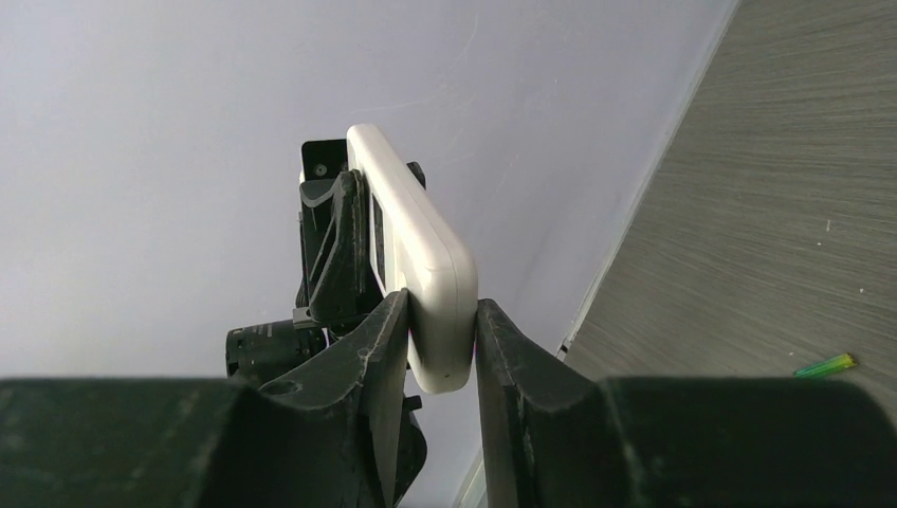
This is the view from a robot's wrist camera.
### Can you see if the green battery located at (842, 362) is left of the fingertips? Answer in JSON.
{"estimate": false}

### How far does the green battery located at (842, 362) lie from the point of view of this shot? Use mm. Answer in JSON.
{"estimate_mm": 352}

